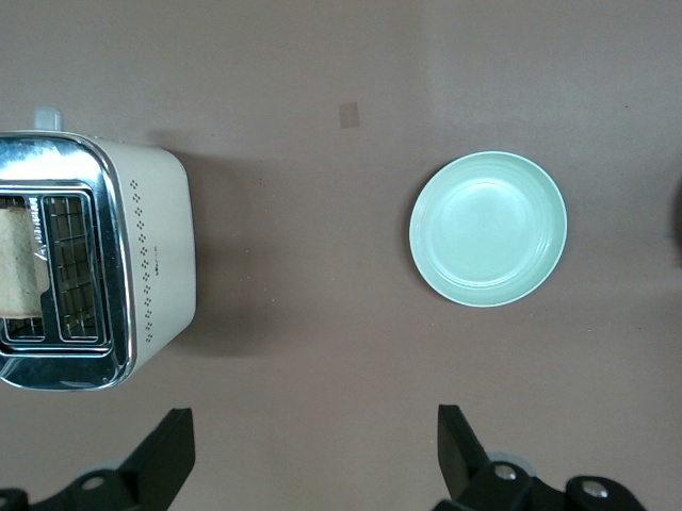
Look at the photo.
(1) Suppose the robot wants the toaster to leave its view as fast as possible. Should it rotate the camera left or right?
Solution: Right.
(2) Of the two sideways gaps around the toaster, is the gap to the left border the smaller one?
Solution: Yes.
(3) Cutting the print down the middle and keeping only the left piece, would you still have most of the pale green plate at [488, 217]?
Solution: No.
